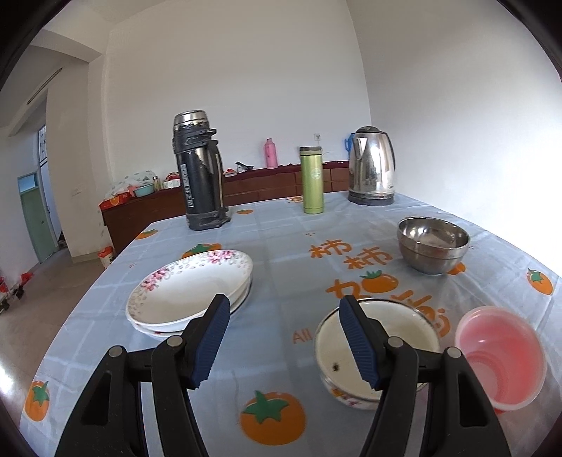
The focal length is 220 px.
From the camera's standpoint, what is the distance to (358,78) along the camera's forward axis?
2.155 m

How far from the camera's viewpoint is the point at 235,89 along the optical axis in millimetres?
2065

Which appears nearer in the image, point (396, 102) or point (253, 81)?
point (396, 102)

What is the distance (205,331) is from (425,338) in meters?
0.165

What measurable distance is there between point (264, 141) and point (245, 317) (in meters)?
2.499

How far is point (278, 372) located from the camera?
0.176 meters

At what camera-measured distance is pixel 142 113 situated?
1.957 meters

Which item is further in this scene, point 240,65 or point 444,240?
point 240,65

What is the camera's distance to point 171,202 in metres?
2.100

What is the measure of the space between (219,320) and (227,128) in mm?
2639

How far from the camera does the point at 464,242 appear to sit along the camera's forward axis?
0.246m

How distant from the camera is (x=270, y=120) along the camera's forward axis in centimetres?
229.0

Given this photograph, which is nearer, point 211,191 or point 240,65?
point 211,191

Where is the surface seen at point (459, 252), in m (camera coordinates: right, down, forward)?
(0.243, 0.014, 0.225)

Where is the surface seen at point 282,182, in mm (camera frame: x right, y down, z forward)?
(-3, -640, 2248)

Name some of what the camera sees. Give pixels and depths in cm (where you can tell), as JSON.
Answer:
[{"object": "dark wooden sideboard", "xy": [267, 186], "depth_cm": 224.3}, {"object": "pale tiled floor", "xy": [46, 292]}, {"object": "green door", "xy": [35, 218]}]

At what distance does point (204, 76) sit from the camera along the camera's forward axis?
192.5cm

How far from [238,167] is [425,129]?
208.9 centimetres
